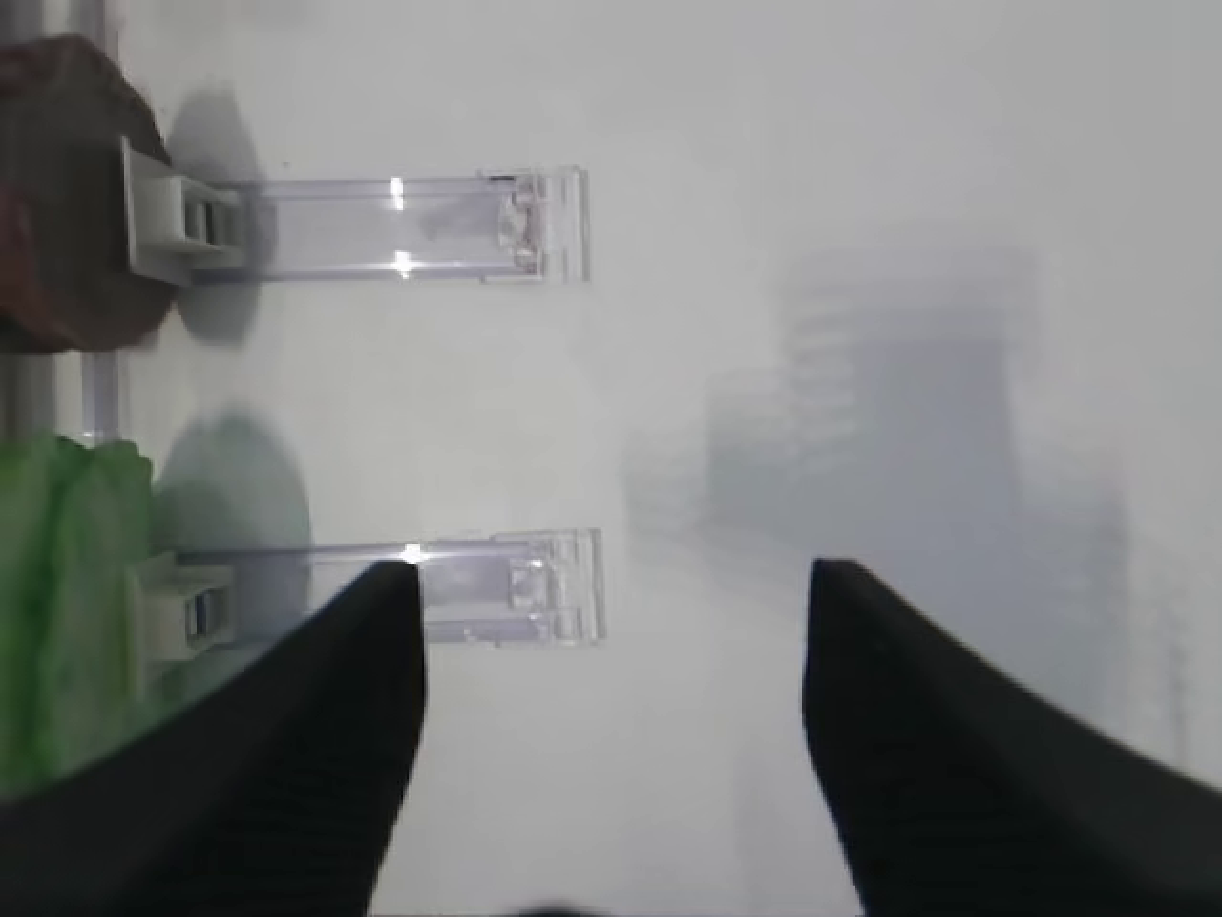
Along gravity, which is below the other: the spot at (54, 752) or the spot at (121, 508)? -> The spot at (121, 508) is lower.
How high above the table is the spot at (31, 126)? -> Its height is 3.4 inches.
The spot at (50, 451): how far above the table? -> It's 3.0 inches up.
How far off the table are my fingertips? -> I'd estimate 8.0 inches.
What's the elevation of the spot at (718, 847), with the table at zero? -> It's 0.0 inches up.
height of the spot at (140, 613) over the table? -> Its height is 2.1 inches.
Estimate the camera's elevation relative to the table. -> It's 12.8 inches up.
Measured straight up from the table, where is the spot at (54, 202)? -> It's 3.1 inches up.
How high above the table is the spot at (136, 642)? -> It's 2.3 inches up.
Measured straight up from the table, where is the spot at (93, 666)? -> Its height is 3.1 inches.
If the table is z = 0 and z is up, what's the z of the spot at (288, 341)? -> Its height is 0.0 inches.
